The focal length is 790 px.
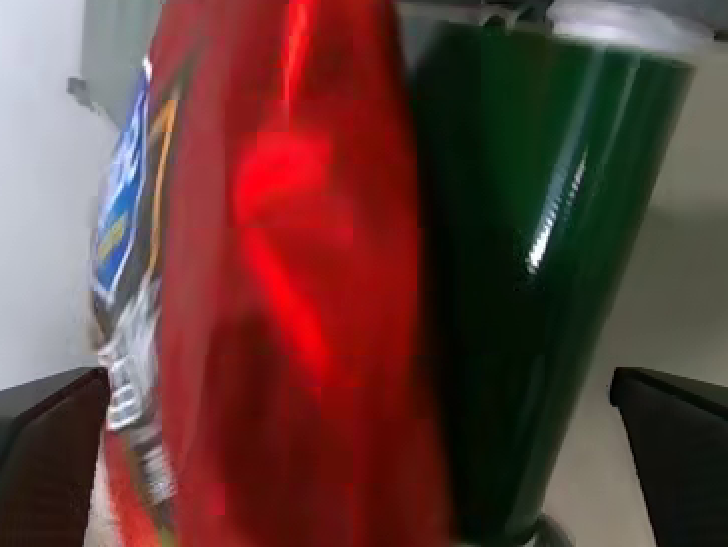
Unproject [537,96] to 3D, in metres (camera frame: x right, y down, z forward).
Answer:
(0.022, -0.022, 0.104)

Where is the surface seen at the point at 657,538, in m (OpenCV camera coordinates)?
(0.035, 0.032, 0.095)

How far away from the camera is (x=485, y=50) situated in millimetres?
109

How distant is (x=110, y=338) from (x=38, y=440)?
0.084 m

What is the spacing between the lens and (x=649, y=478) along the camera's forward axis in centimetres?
9.7

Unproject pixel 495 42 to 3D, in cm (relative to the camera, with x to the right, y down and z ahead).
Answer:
(1.7, -3.0, 10.8)

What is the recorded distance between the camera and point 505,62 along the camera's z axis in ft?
0.349

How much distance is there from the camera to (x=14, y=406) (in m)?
0.079

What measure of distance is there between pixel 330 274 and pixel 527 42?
1.74 inches

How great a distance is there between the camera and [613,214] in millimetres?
108

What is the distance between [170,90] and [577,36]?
67mm

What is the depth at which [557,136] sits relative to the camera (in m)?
0.104

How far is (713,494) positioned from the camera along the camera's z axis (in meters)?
0.083

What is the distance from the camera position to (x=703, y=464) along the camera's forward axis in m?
0.085

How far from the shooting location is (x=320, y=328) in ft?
0.255

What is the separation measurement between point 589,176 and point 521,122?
0.036ft
